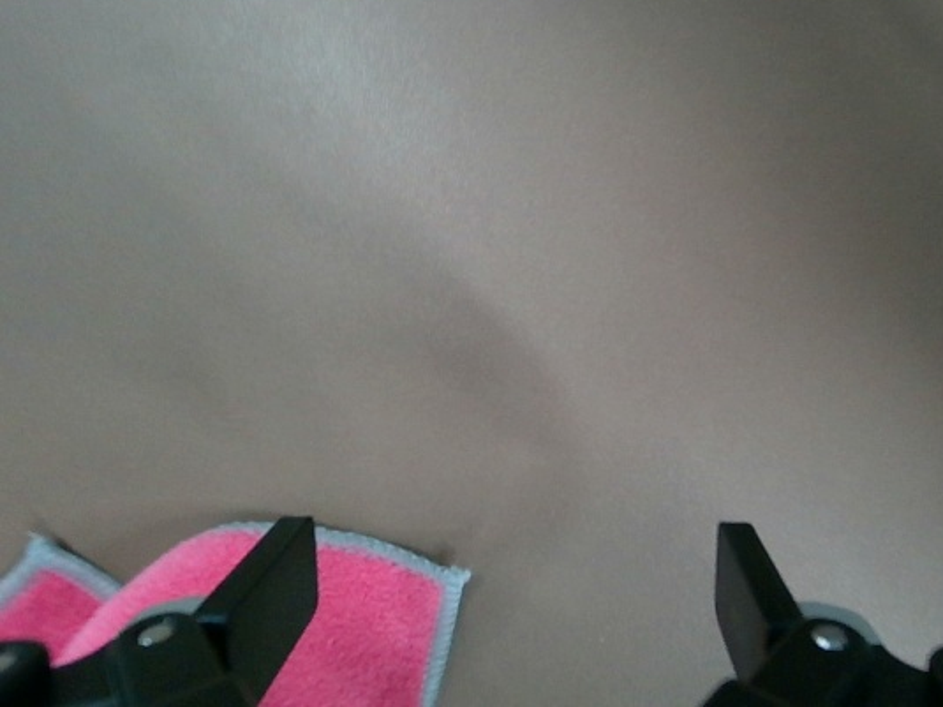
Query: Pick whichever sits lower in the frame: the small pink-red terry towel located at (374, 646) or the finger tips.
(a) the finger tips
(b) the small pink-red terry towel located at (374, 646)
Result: b
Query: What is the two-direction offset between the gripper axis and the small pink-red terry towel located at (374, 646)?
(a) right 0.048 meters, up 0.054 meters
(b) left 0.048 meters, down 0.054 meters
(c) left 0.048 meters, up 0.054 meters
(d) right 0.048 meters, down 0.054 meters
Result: b
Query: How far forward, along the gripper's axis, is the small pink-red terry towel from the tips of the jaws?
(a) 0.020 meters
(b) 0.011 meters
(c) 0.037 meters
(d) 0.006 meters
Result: c
